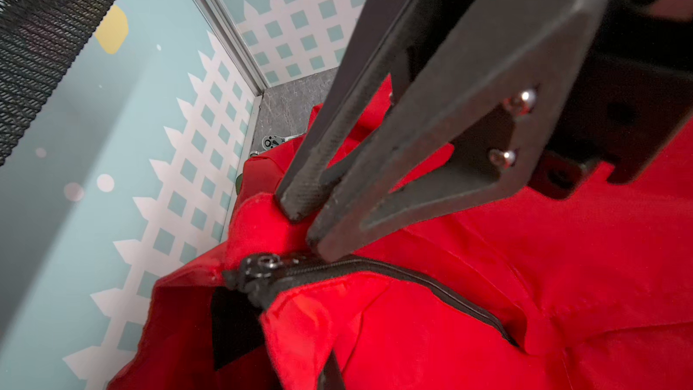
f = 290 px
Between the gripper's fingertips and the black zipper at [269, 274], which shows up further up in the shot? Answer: the black zipper at [269, 274]
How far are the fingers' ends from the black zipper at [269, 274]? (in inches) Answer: ~1.4 in
